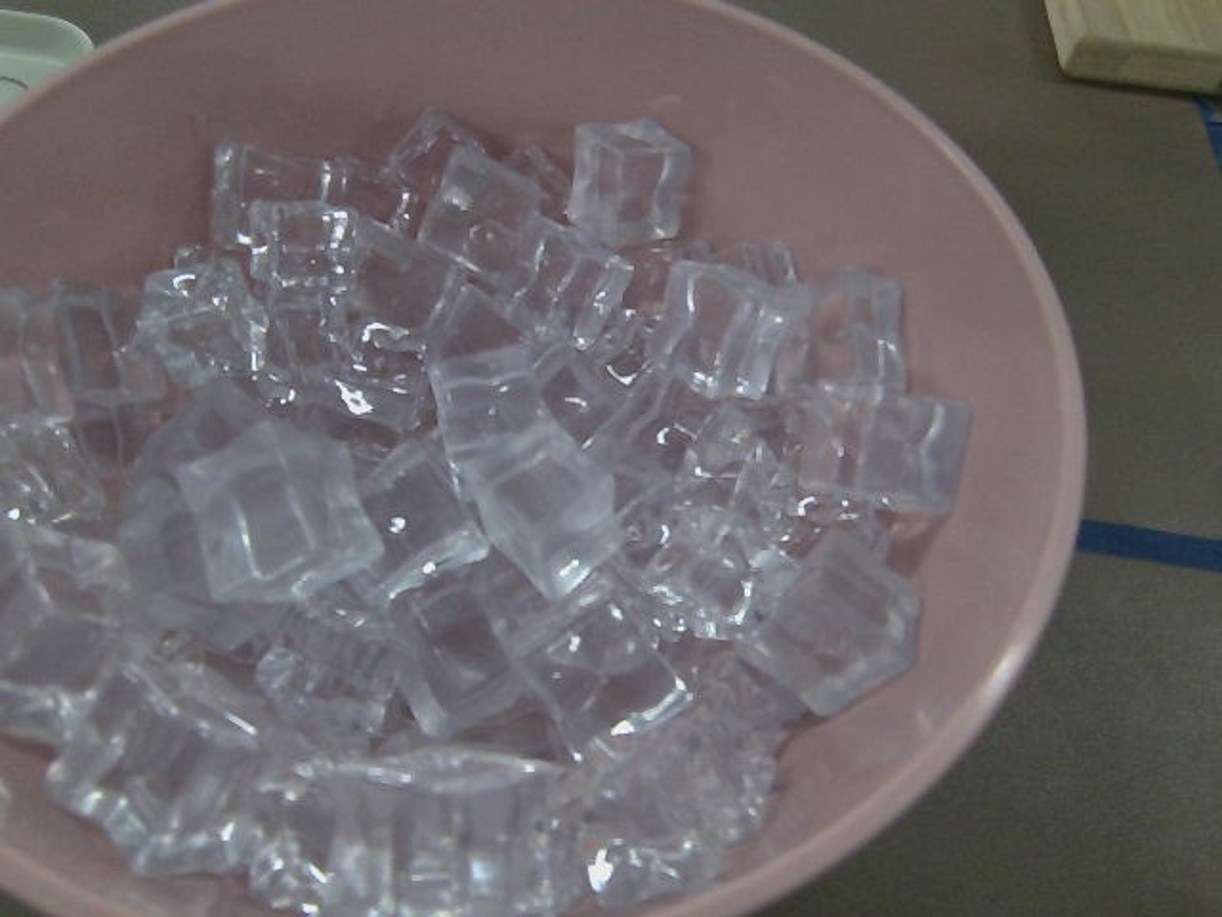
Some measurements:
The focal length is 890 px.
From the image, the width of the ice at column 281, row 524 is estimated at 26 mm.
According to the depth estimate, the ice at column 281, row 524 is 149 mm from the camera.
